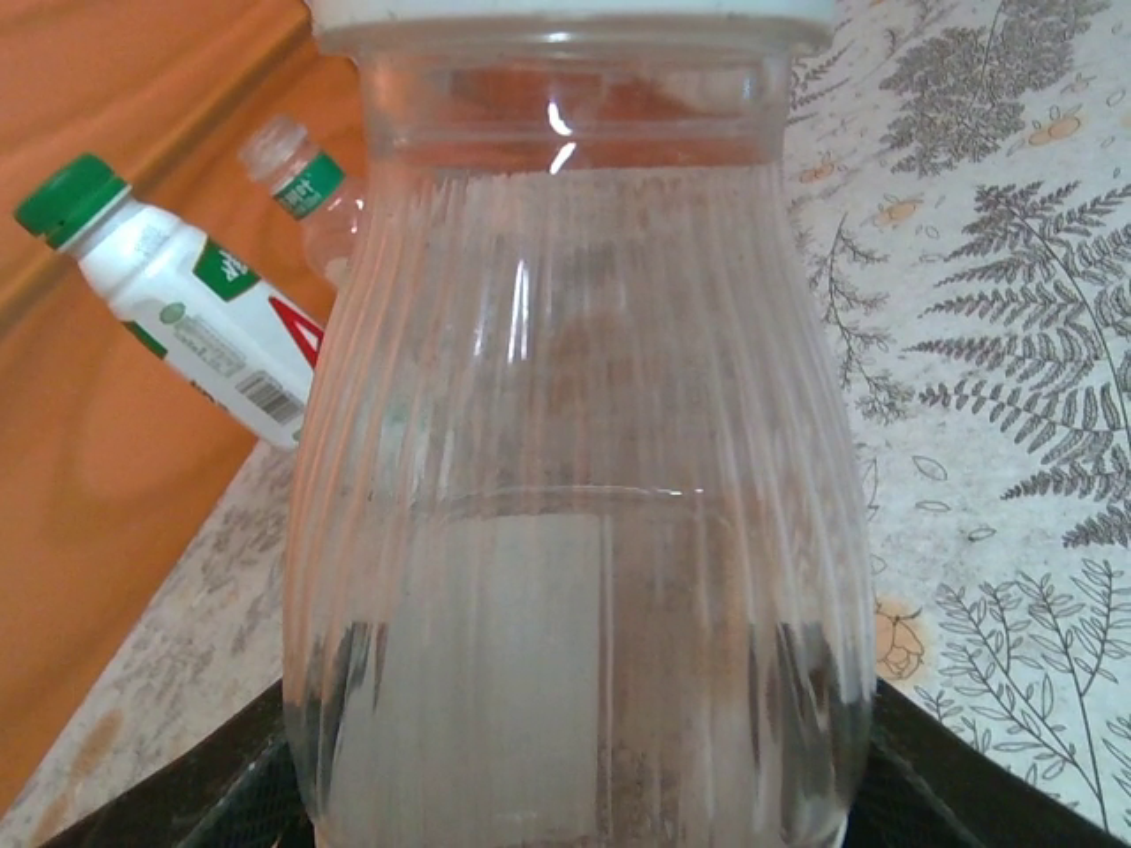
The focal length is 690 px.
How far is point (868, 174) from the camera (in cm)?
30.6
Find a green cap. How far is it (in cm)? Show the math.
Position in the image: (73, 193)
Edges: (32, 234), (111, 169)
Size in pixels = √((111 - 32)² + (234 - 169)²) = 102 px
True size ≈ 3.9 cm
Distance = focal length · true size / size in pixels = 690 · 3.9 / 102 = 26.4 cm
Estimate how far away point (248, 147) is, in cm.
37.7
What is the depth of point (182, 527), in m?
0.547
